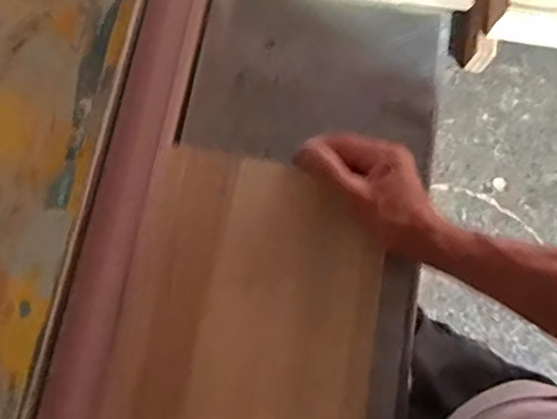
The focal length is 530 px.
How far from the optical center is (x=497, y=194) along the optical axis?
1343 millimetres

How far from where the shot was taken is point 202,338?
494 millimetres

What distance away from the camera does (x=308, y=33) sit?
1.797 feet

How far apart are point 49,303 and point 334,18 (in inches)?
15.57

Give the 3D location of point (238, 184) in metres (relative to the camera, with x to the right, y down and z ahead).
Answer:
(-0.040, -0.026, 0.499)

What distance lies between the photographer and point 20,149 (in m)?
0.337

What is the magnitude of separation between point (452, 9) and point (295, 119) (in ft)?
0.648

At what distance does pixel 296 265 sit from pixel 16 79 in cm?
28.5

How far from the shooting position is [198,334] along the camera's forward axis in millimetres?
495

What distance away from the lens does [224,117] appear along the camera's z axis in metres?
0.554

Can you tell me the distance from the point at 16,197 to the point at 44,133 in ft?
0.151

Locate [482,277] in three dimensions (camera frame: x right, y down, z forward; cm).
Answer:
(15.4, 4.9, 43.0)

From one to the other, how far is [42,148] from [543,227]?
1258 mm

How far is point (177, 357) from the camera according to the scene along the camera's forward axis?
0.490 meters

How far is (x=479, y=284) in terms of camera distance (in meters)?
0.435

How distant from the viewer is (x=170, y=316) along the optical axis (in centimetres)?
49.1

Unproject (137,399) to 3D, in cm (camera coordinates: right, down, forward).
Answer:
(-12.6, 16.1, 47.2)

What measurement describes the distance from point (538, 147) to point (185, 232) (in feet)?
3.738
